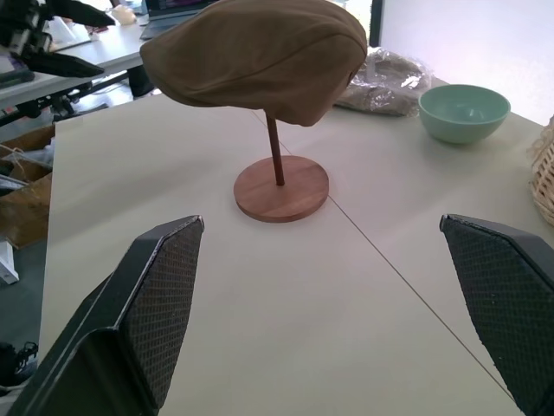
Tell me: the surface at [94, 295] or the surface at [224, 50], which is nearer the camera? the surface at [94, 295]
what is distance of the surface at [500, 285] to the camera 7.6 centimeters
What is the distance between the camera and the surface at [116, 278]? 6.6 centimeters
Give me the range from the camera to the surface at [516, 336]. 7.1 centimeters
what is distance between the surface at [500, 285] and the surface at [94, 295] 8.5 centimeters
Depth reading at the surface at [347, 68]? 34.3 centimeters
The surface at [138, 221]: less than 70 centimeters from camera? yes
